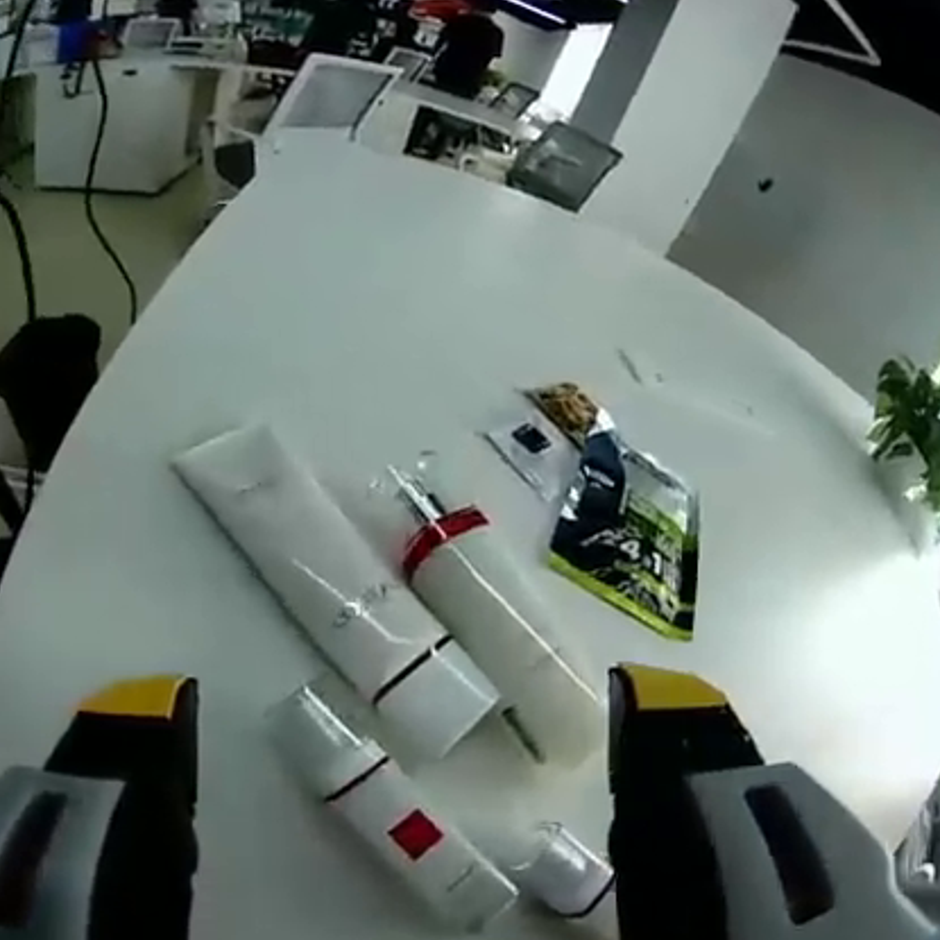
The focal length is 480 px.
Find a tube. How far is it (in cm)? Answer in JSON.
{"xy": [325, 571], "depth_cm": 19.5}
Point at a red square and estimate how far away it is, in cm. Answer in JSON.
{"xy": [415, 832], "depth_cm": 12.9}
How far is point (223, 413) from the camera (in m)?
0.26
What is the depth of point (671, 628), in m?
0.25
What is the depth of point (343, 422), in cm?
28.6
